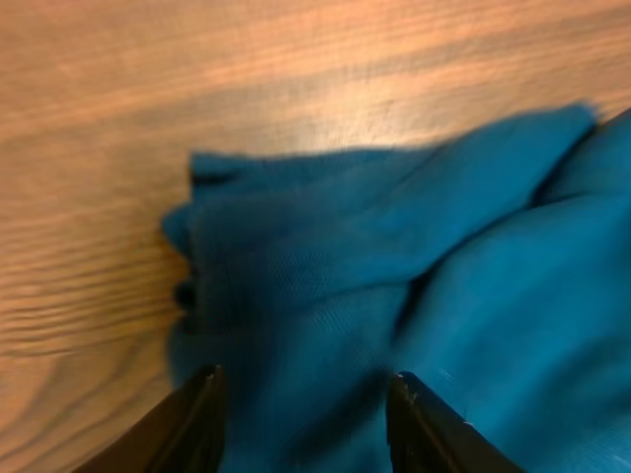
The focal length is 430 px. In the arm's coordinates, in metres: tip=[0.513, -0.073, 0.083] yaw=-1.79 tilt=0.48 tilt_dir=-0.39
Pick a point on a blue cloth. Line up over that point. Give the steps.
Blue cloth: at (497, 262)
Where the gripper would land: (295, 343)
Error right in the picture ≈ 0.070 m
Error up in the picture ≈ 0.027 m
Picture right, in the arm's axes = (cos(yaw), sin(yaw)) = (cos(-1.79), sin(-1.79)) = (-0.217, -0.976)
Picture up, in the arm's axes = (-sin(yaw), cos(yaw)) = (0.976, -0.217)
Move = error right × picture right + error up × picture up = 0.070 × (-0.217, -0.976) + 0.027 × (0.976, -0.217) = (0.011, -0.074) m
Goal = tip + move = (0.513, -0.073) + (0.011, -0.074) = (0.524, -0.147) m
Length of the move = √(0.011² + (-0.074)²) = 0.075 m
Already lined up (within 0.02 m)? 0.075 ≥ 0.02, so no
